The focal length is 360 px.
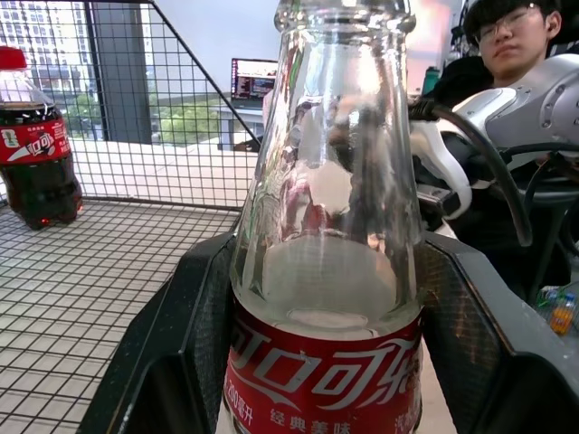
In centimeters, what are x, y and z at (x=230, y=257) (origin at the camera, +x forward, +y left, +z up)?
(8.3, 1.4, -0.9)

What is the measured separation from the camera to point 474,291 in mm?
66

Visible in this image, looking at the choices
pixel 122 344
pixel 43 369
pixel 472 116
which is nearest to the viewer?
pixel 122 344

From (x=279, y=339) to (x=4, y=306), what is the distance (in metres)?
0.257

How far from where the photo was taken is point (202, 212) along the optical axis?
39.8cm

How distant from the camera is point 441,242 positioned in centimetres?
8.2

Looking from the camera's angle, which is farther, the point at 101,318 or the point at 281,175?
the point at 101,318

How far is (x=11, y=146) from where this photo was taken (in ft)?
0.993

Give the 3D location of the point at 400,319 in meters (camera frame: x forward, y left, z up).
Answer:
(0.074, -0.023, -0.021)

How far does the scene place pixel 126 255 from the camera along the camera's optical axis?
0.307 m

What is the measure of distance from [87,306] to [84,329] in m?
0.025

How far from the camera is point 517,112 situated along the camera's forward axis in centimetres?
26.6

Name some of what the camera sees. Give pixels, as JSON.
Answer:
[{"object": "person", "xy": [511, 41]}]

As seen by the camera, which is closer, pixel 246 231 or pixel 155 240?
pixel 246 231

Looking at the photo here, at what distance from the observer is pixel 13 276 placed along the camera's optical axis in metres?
0.270

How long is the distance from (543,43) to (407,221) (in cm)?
113.5

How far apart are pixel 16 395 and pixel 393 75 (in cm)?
21.9

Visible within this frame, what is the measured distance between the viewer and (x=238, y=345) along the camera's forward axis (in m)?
0.078
